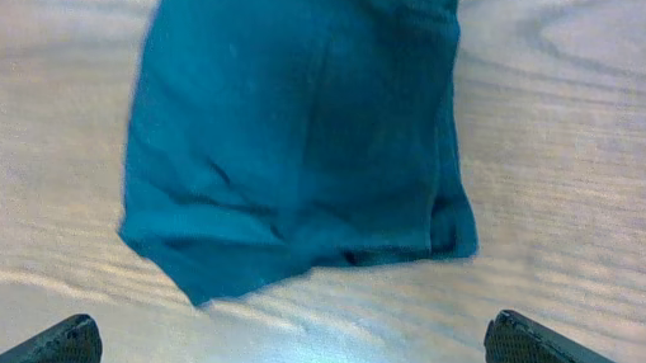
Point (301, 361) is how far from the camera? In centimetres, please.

Maybe 29.8cm.

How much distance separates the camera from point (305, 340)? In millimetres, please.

301mm.

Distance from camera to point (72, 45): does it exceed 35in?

no

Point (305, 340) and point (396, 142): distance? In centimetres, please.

Roughly 15.9cm.

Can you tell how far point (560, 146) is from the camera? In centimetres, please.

Close to 31.8cm.

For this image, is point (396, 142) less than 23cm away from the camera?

no

